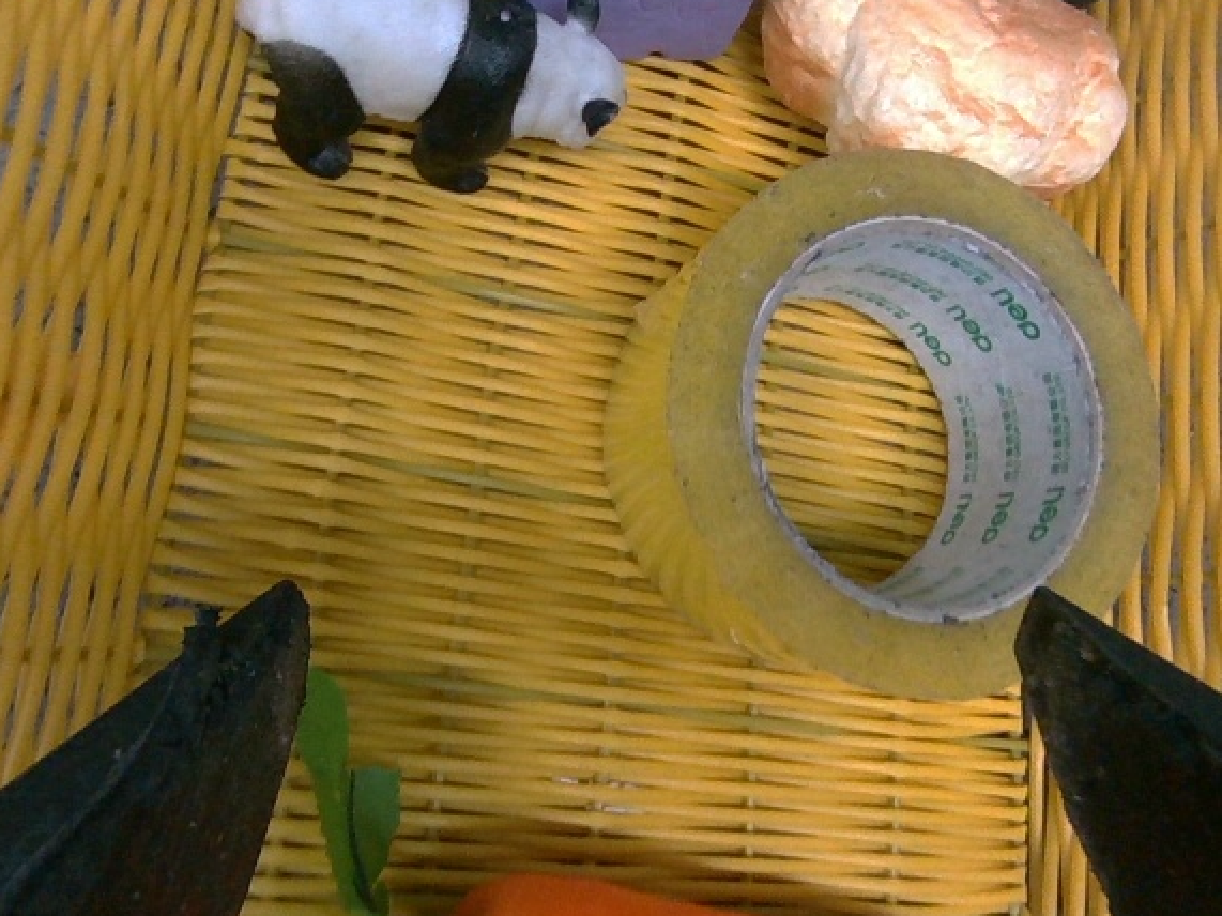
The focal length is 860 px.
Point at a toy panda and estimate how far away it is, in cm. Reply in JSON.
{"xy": [429, 63], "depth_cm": 16.5}
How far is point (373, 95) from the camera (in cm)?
17.1
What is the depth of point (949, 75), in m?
0.180
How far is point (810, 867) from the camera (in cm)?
19.7
